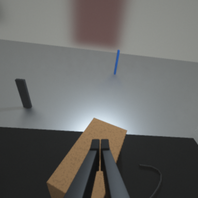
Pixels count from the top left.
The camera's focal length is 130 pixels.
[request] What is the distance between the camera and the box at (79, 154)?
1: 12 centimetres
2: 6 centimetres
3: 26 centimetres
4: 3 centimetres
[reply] 3
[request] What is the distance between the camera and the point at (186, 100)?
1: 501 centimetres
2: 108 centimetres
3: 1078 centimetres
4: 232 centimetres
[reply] 4
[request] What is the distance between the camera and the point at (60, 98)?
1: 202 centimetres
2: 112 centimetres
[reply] 1
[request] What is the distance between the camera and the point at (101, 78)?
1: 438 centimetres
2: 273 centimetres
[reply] 2
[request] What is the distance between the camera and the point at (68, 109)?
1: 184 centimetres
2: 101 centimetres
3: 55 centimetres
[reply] 1
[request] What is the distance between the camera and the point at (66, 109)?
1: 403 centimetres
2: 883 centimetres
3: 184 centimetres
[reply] 3
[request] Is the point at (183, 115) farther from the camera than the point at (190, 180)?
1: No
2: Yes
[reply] 2
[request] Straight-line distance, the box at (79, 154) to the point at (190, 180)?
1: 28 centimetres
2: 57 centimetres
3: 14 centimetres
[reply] 1
